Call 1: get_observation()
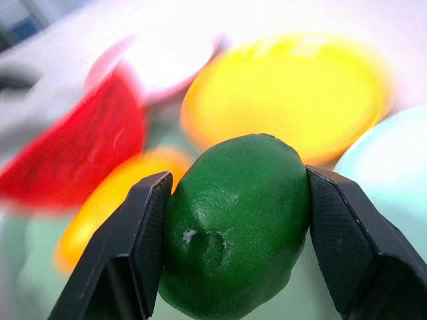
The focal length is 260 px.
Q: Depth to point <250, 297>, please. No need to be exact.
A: 76 mm.
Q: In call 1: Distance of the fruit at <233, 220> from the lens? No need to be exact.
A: That's 74 mm.
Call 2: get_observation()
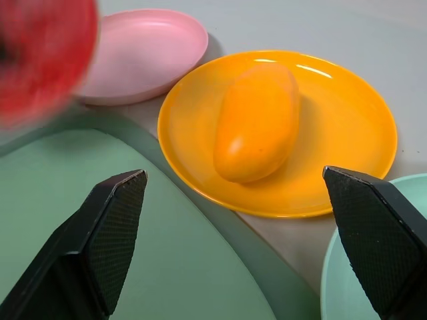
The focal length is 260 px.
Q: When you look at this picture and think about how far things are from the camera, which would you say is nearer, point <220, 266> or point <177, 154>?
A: Pretty sure it's point <220, 266>.
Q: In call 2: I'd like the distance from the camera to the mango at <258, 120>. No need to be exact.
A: Maybe 179 mm.
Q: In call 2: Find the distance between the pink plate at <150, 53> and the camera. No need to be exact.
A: Roughly 335 mm.
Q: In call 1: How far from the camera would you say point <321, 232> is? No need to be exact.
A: 82 mm.
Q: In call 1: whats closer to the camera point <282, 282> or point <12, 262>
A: point <282, 282>
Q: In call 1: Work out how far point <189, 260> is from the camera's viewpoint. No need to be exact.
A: About 75 mm.
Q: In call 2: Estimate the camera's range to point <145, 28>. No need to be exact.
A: Looks like 376 mm.
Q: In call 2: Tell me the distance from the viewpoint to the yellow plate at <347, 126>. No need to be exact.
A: The camera is 228 mm from the yellow plate at <347, 126>.
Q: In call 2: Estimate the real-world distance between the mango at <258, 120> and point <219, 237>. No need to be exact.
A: I'd say 84 mm.
